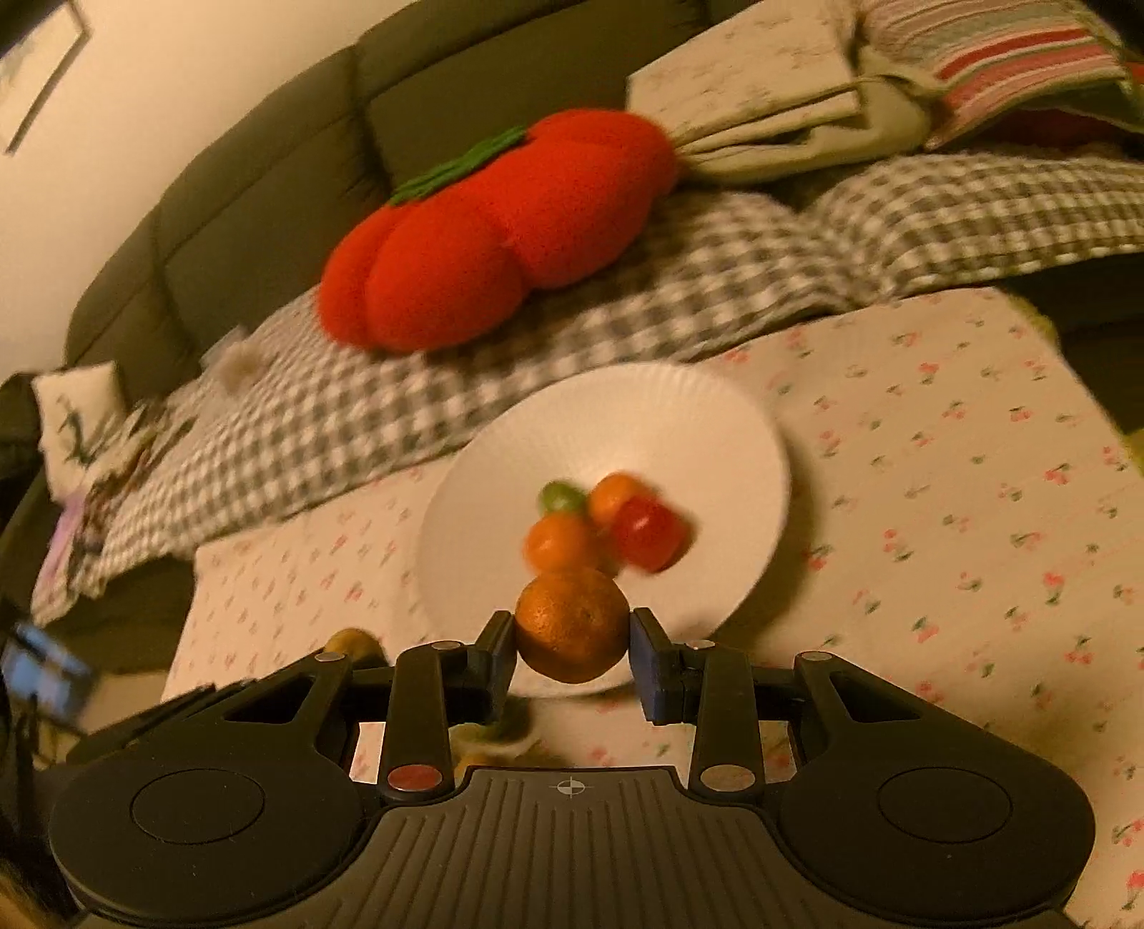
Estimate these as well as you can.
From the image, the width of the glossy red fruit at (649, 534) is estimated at 37 mm.
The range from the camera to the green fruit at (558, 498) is 308 mm.
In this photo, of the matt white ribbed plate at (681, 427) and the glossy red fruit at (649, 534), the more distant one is the matt white ribbed plate.
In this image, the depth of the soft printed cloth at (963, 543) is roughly 213 mm.
